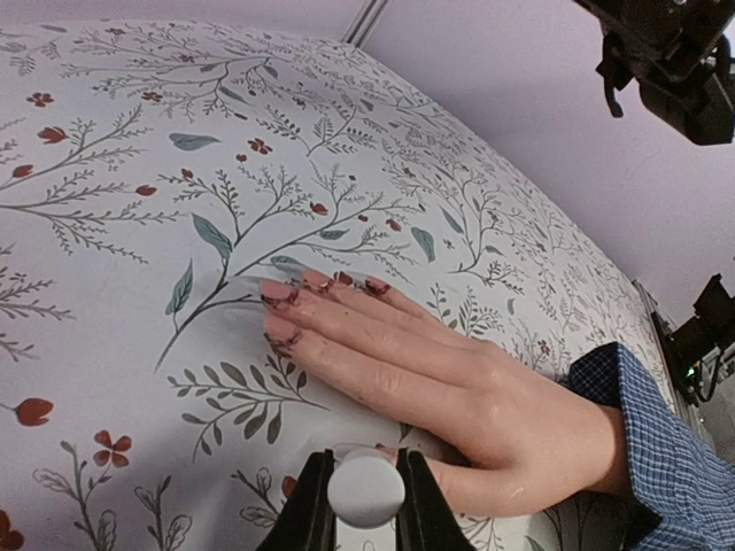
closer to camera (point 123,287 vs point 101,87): Point 123,287
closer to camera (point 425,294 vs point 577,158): Point 425,294
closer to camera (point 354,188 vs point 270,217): Point 270,217
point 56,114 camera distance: 0.15 m
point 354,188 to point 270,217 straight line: 0.08 m
